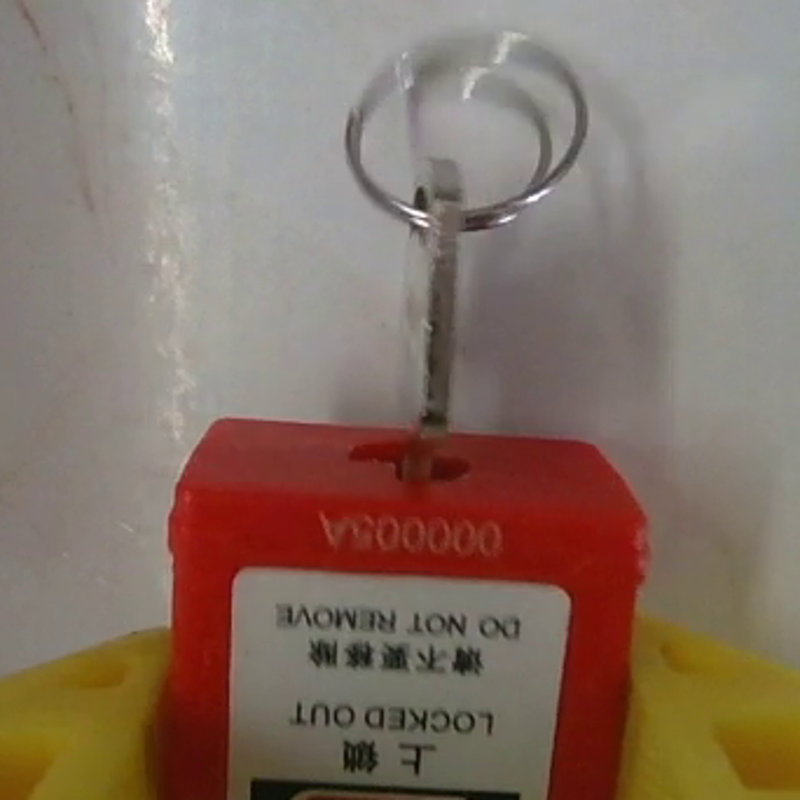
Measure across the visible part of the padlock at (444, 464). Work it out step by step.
Physical size: about 3.6 cm
Opposite edges: (190, 460), (613, 468)
Size in pixels = sqrt((613 - 190)^2 + (468 - 460)^2) = 423 px
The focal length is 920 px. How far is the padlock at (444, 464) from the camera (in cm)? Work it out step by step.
Distance from the camera = focal length * physical size / size in pixels = 920 * 3.6 / 423 = 7.8 cm
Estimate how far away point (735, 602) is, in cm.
9.2
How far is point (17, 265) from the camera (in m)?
0.111
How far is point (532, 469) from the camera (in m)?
0.080
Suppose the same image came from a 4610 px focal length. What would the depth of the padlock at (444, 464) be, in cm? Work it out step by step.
Distance from the camera = focal length * physical size / size in pixels = 4610 * 3.6 / 423 = 39.2 cm
